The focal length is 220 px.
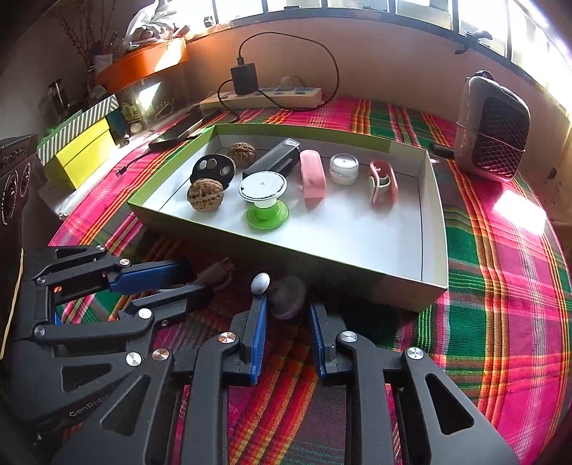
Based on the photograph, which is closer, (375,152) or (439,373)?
(439,373)

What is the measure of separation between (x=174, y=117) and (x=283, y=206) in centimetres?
47.5

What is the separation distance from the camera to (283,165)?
18.4cm

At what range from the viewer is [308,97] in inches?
12.90

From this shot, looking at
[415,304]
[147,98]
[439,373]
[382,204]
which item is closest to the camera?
[439,373]

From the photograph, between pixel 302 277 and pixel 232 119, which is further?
pixel 232 119

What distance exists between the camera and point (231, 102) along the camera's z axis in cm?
37.1

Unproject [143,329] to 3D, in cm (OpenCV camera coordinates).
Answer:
(-6.5, 4.1, 8.1)

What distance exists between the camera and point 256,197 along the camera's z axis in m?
0.142

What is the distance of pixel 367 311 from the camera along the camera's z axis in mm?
121

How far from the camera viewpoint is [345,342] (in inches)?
2.92

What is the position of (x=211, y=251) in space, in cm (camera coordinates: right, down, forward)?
(-5.3, 0.9, 15.5)

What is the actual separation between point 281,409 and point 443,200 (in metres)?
0.220

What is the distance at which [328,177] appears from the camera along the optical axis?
198 mm

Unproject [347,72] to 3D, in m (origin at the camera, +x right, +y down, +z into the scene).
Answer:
(0.134, -0.359, 0.355)

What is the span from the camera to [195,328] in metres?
0.123

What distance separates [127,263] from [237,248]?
0.243 feet

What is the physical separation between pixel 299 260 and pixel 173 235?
10.9 cm

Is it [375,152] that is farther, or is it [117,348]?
[375,152]

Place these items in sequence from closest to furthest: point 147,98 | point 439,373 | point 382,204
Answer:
point 439,373
point 382,204
point 147,98

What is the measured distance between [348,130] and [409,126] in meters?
0.125

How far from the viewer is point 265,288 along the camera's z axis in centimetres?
10.8

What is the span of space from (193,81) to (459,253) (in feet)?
2.279
